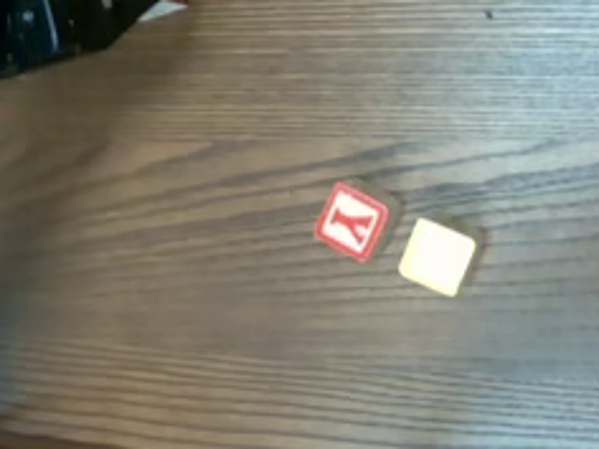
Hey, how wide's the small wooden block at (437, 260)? 1.2 in
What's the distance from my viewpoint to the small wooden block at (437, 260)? 15.4 in
